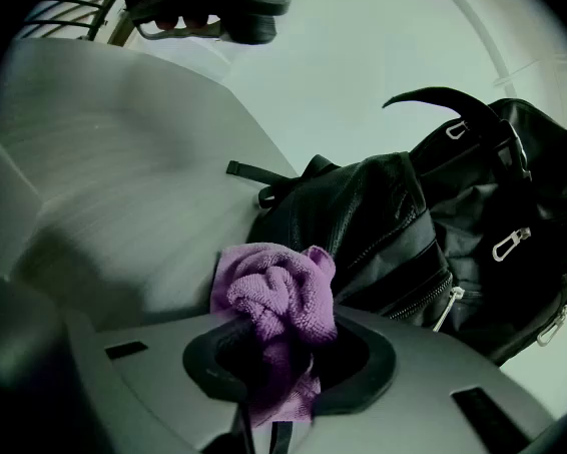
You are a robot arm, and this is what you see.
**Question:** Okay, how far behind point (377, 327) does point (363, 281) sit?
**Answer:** approx. 4.2 centimetres

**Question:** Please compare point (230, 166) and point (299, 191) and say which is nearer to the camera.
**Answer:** point (299, 191)

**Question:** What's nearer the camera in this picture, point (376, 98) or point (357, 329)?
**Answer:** point (357, 329)

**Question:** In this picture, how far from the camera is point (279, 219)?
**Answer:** approx. 17.0 centimetres

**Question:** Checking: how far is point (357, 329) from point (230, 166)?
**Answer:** approx. 25.4 centimetres

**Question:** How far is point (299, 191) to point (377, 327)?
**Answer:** approx. 15.8 centimetres

